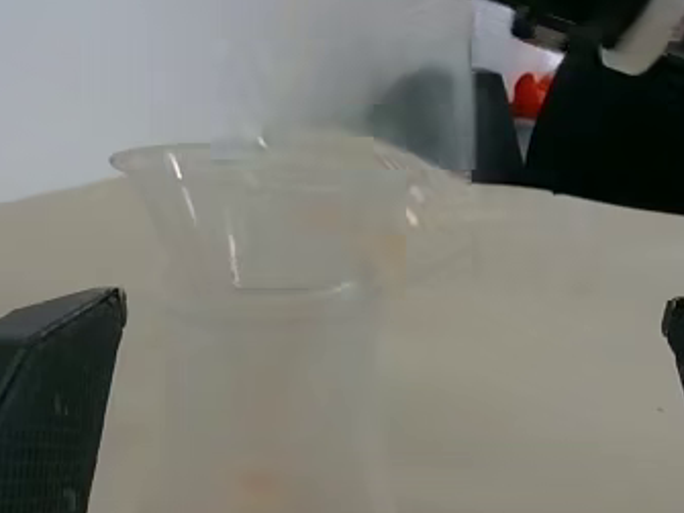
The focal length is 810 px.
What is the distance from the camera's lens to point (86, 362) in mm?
88

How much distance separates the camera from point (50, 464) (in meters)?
0.076

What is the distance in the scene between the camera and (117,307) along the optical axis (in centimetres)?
9.9

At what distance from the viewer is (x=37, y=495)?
0.073 meters

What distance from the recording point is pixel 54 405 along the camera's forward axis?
0.077 meters

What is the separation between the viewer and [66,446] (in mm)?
80

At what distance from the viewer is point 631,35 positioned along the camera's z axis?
23.1cm
